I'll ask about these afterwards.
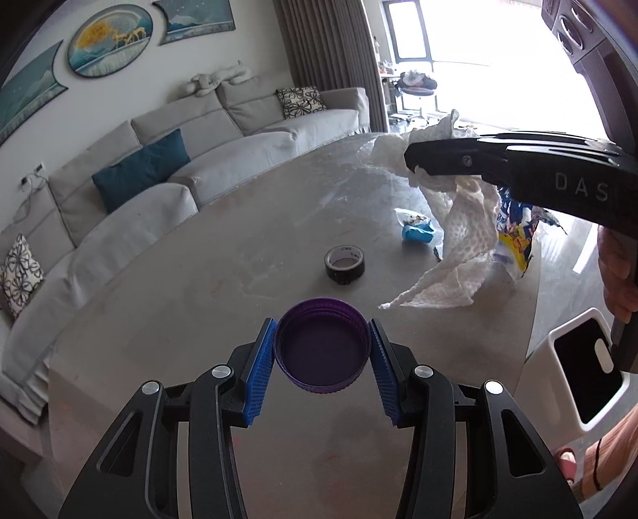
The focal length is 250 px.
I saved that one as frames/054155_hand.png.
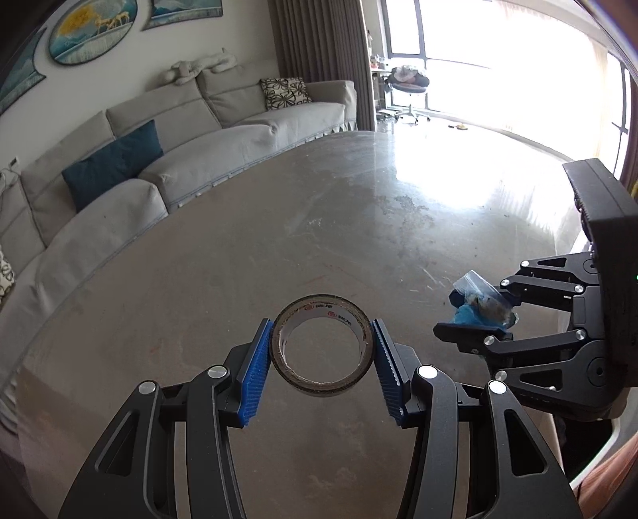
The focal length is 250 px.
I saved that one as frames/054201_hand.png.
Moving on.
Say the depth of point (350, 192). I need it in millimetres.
414 millimetres
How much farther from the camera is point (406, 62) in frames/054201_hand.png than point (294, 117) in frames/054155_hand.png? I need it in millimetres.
884 millimetres
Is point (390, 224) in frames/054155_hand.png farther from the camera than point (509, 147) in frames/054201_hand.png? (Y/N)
N
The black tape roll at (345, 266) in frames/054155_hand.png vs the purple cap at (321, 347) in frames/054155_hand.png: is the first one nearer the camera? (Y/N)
N
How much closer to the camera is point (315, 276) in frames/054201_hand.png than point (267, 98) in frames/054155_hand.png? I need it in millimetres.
1452 millimetres
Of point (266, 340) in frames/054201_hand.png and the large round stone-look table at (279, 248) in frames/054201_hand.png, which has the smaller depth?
point (266, 340) in frames/054201_hand.png
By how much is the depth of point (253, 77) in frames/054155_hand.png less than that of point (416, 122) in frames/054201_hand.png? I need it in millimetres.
1012 millimetres
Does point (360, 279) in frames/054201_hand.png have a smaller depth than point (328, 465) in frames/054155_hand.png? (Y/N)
N
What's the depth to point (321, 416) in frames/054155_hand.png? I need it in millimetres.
176 millimetres
